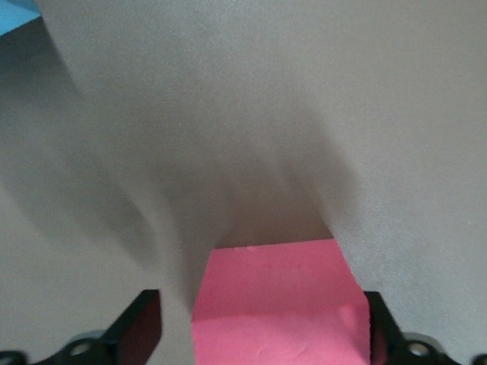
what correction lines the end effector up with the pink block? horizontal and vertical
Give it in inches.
right by 0.4in; up by 0.8in

